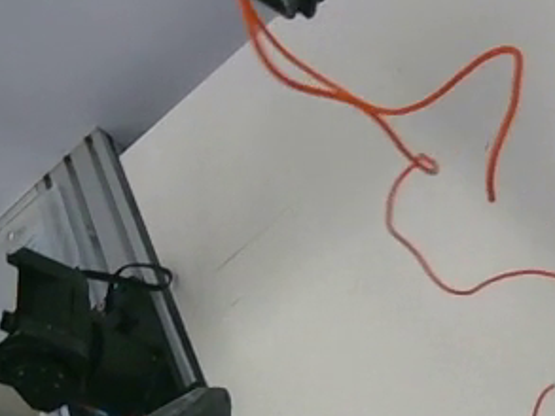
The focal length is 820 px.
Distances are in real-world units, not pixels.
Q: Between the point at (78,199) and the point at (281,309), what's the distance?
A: 31.1 cm
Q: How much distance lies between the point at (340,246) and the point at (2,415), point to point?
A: 35.3 cm
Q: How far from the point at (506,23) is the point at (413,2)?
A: 10.1 cm
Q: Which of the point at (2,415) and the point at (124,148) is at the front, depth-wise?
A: The point at (2,415)
